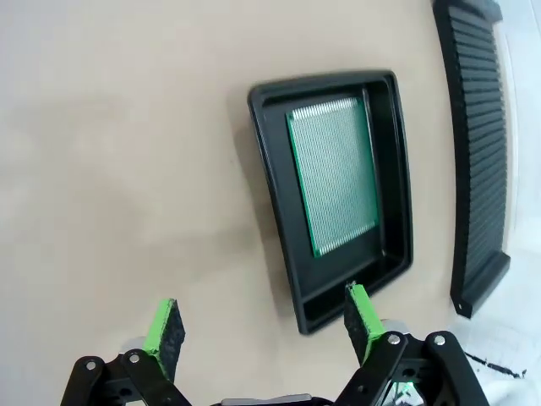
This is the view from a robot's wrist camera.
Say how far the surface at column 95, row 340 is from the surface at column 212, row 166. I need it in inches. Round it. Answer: Straight line: 6 inches.
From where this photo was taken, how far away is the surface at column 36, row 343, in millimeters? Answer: I'd estimate 153 millimeters.
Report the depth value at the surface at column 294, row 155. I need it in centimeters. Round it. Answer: 22 centimeters.
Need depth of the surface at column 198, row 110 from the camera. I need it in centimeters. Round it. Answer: 19 centimeters from the camera.
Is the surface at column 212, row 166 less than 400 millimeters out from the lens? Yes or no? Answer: yes
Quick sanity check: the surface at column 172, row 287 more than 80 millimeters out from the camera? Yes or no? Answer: yes
